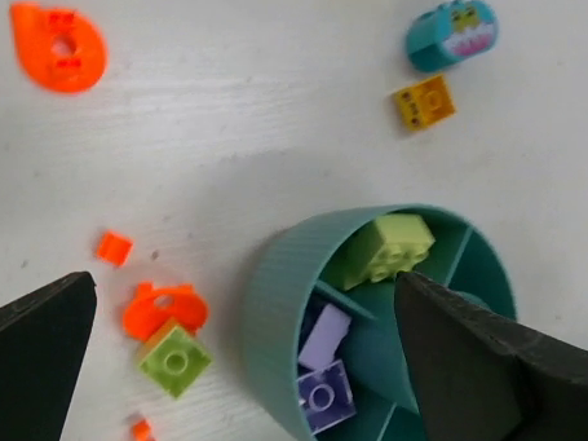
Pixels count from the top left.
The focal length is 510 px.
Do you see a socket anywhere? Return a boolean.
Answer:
false
